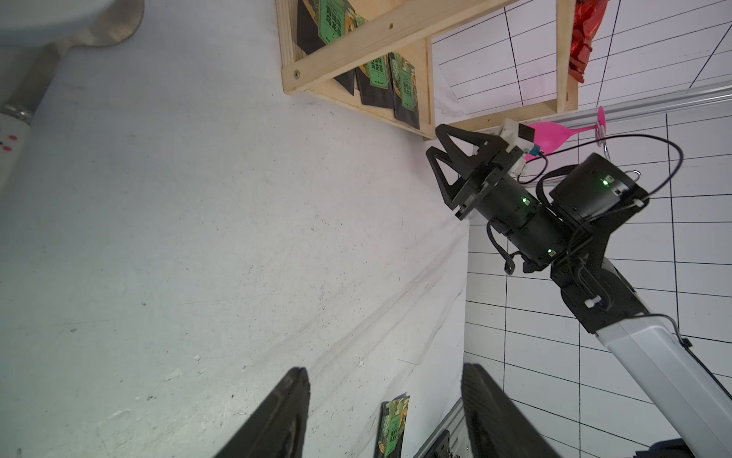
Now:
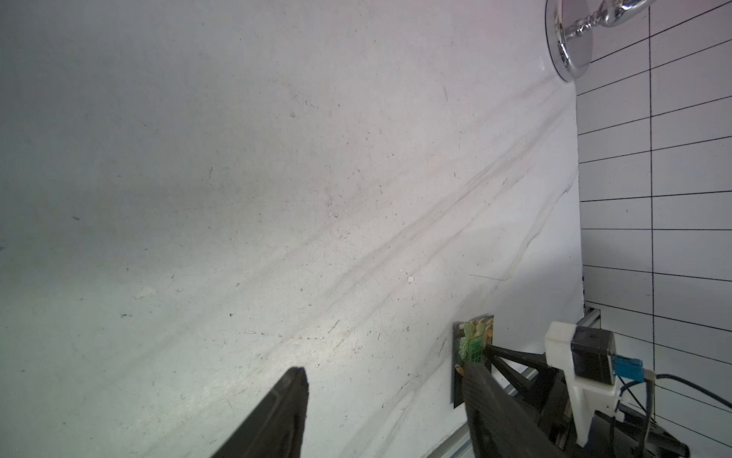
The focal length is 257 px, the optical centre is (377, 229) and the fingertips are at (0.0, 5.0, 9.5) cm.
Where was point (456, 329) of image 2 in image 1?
[383, 408]
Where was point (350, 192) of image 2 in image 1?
[335, 290]
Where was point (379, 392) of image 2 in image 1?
out of view
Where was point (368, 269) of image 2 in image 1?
[335, 354]
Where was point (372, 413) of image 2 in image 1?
out of view
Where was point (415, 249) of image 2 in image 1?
[367, 337]
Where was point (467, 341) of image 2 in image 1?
[390, 419]
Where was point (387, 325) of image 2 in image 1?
[339, 405]
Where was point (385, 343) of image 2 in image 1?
[335, 422]
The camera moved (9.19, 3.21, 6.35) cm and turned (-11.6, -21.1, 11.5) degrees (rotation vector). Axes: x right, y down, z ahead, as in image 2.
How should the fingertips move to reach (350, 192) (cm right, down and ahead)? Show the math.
In image 1: (335, 290)
Lens distortion: small
With the camera's turn undone = (335, 290) rotated by (11.6, 21.1, -11.5) degrees = (438, 235)
Disparity in x = 438 - 350 = 88 px
Pixels from centre = 438 - 377 = 61 px
Depth = (focal length * move right - pixels from centre * move ahead) / disparity = (257 * 9.19 - 61 * 6.35) / 88 = (2361.83 - 387.35) / 88 = 1974.48 / 88 = 22.4 cm
Right of the camera ≈ -2.4 cm
Down from the camera ≈ -3.0 cm
Offset = (right, down, depth) - fingertips = (-2.4, -3.0, 22.4) - (0.0, 5.0, 9.5) = (-2.4, -8.0, 12.9) cm
Between the fingers? no
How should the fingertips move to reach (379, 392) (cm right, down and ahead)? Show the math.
In image 1: out of view, so can't triangulate
Depth by eye ≈ 24.6 cm
Right of the camera ≈ 0.2 cm
Down from the camera ≈ 14.6 cm
Offset = (right, down, depth) - fingertips = (0.2, 14.6, 24.6) - (0.0, 5.0, 9.5) = (0.2, 9.6, 15.1) cm
Between the fingers? no
